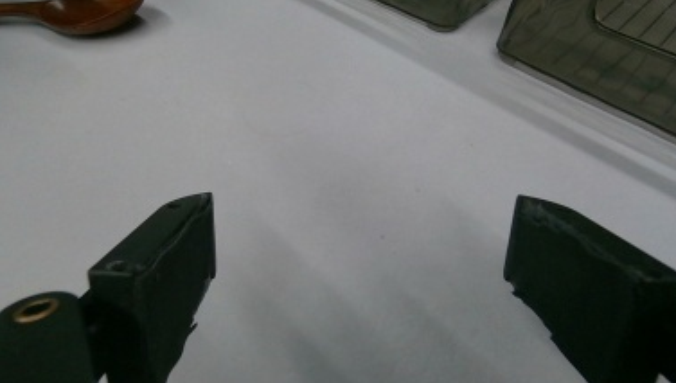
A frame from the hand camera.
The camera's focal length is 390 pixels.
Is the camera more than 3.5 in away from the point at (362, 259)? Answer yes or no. Yes
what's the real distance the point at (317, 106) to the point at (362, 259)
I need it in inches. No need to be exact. 3 in
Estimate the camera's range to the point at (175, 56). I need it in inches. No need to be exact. 8 in
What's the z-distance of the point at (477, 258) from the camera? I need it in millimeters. 139 mm
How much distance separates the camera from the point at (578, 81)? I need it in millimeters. 181 mm
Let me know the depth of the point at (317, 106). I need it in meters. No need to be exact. 0.18 m
